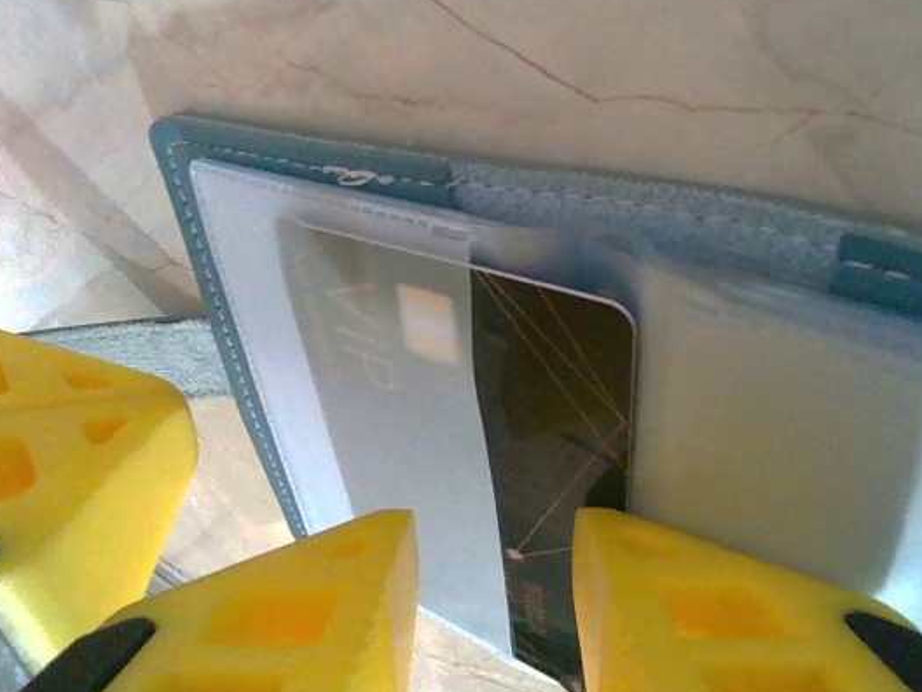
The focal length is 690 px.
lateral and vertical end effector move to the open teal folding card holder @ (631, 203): 0.014 m right, 0.048 m up
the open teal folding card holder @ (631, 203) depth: 0.073 m
